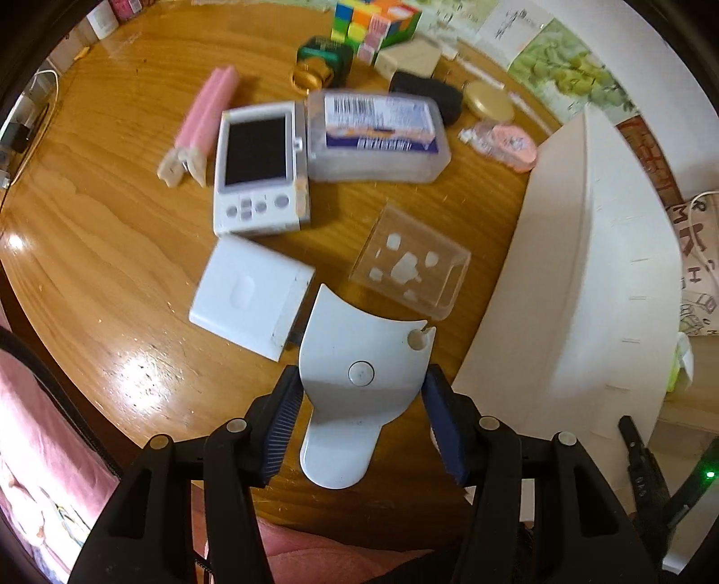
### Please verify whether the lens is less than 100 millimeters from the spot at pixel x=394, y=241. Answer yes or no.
No

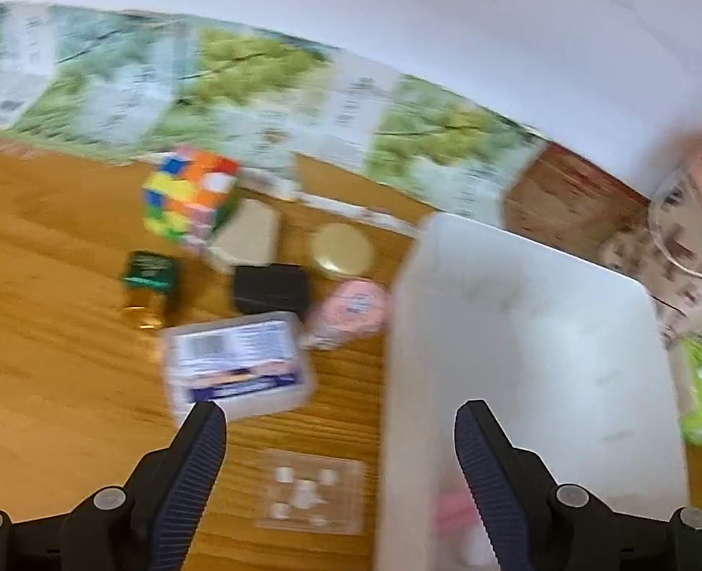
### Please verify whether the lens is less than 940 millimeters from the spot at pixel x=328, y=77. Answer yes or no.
Yes

